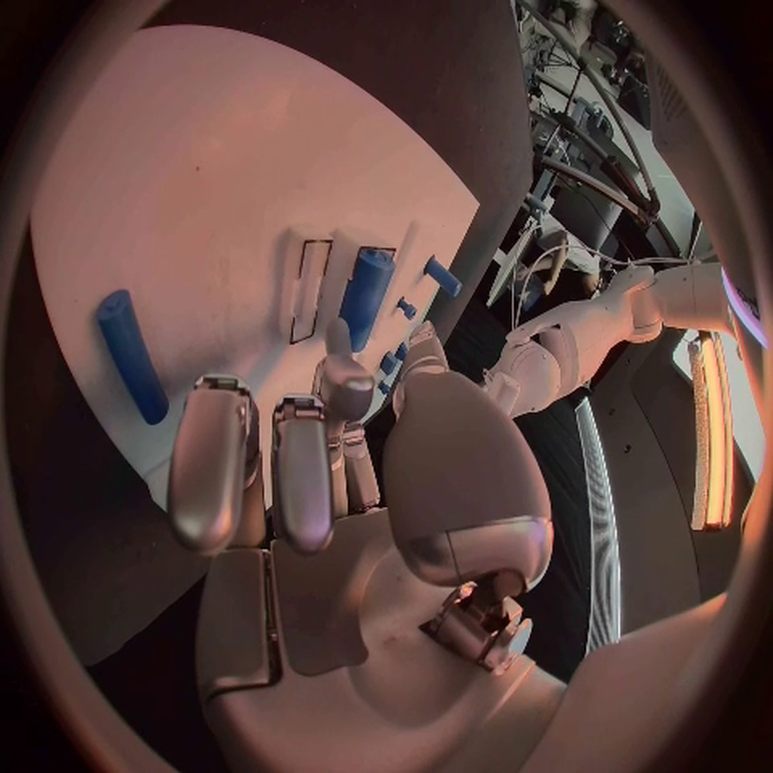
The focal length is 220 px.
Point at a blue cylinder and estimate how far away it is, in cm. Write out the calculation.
Location: (363, 297)
Endpoints: (345, 292), (378, 304)
Apparent size = √((378 − 345)² + (304 − 292)²) = 35 px
Real size ≈ 2.2 cm
Distance = focal length × real size / apparent size = 220 × 2.2 / 35 = 13.8 cm
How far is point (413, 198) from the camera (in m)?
0.147
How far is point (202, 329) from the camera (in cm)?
8.2
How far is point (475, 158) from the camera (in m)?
0.173
